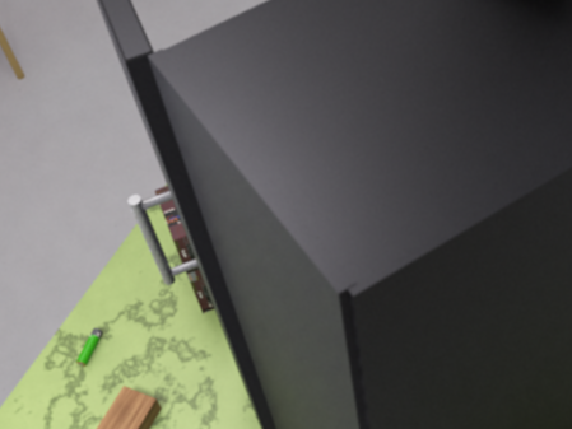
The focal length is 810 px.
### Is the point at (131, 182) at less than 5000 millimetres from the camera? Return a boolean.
true

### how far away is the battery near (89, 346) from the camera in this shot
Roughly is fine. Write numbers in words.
one thousand thirty-six millimetres

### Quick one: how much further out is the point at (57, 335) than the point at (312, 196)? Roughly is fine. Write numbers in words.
seven hundred sixty-eight millimetres

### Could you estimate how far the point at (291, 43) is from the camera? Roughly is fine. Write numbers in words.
three hundred sixty millimetres

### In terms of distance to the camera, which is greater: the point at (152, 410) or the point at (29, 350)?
the point at (29, 350)

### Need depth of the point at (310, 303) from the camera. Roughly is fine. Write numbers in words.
three hundred twenty millimetres

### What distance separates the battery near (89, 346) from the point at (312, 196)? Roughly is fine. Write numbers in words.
seven hundred ninety-eight millimetres

